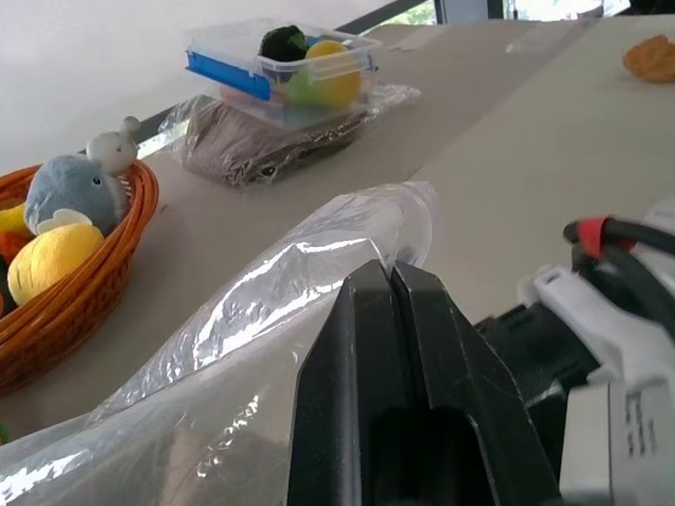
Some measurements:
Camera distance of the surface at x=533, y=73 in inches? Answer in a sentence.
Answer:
Seen from the camera, the surface at x=533, y=73 lies at a depth of 18.4 inches.
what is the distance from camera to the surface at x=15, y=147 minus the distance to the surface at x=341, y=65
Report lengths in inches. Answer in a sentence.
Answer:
Subtracting the depth of the surface at x=341, y=65 from that of the surface at x=15, y=147 gives 5.4 inches.
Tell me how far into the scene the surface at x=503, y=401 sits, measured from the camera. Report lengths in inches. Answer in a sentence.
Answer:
The range from the camera to the surface at x=503, y=401 is 2.6 inches.
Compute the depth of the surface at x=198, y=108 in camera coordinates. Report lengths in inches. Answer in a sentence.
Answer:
Seen from the camera, the surface at x=198, y=108 lies at a depth of 18.4 inches.
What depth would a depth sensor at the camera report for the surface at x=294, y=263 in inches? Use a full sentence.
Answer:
The distance from the camera to the surface at x=294, y=263 comes out to 5.1 inches.
